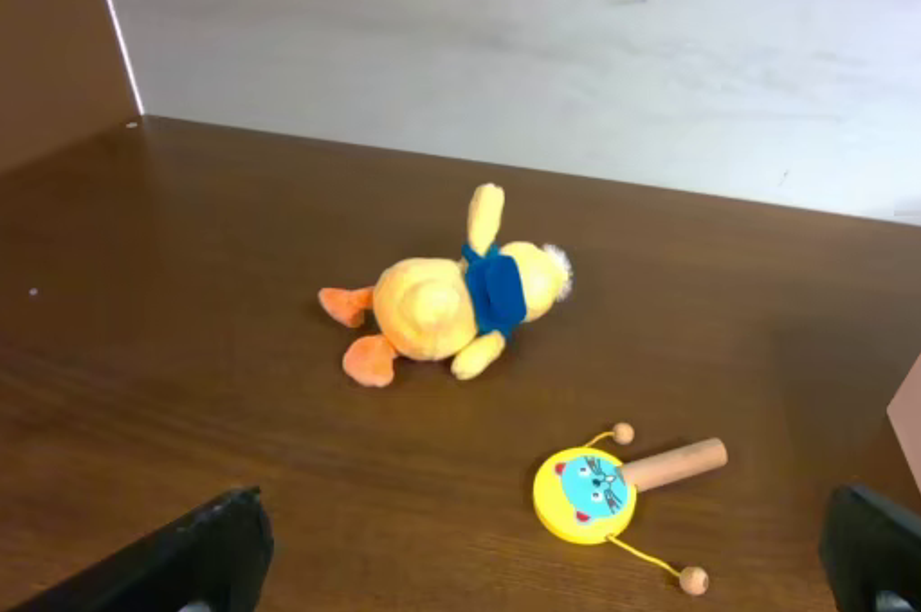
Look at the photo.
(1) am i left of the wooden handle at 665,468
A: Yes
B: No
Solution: A
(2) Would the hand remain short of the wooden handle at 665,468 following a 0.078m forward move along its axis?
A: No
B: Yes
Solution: B
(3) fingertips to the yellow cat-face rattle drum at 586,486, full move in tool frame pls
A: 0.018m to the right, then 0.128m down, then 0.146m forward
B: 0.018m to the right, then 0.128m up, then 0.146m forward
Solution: A
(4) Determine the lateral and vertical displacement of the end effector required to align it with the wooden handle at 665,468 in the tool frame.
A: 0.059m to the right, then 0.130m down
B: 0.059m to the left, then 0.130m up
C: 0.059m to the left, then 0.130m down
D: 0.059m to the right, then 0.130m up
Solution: A
